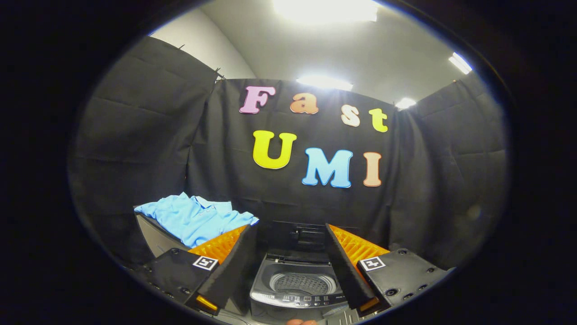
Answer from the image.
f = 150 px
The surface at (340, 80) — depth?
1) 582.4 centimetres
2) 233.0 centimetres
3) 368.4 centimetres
2) 233.0 centimetres
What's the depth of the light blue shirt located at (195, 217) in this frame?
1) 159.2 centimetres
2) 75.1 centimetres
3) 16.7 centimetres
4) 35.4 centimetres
4) 35.4 centimetres
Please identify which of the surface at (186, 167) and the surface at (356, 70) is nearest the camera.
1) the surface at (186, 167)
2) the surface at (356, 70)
1) the surface at (186, 167)
